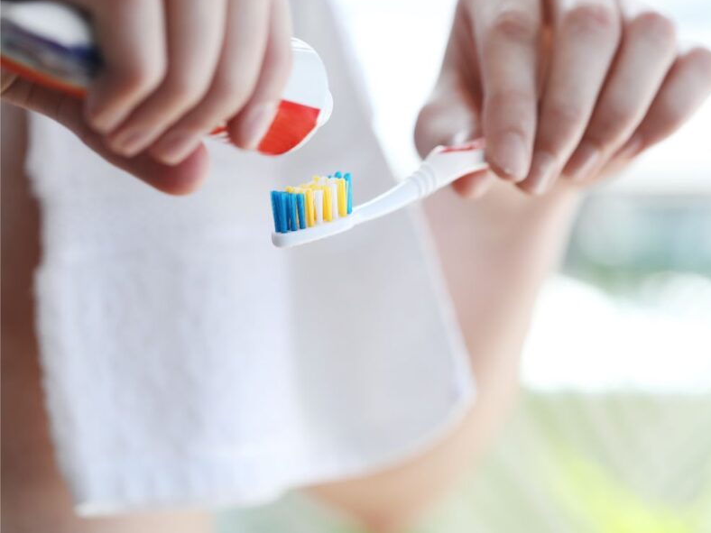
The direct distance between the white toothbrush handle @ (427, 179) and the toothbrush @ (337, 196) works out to 0.03 metres.
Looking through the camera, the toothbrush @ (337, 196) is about 0.46 metres away.
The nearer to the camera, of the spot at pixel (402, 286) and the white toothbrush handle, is the white toothbrush handle.
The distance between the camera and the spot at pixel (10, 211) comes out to 0.57 metres.
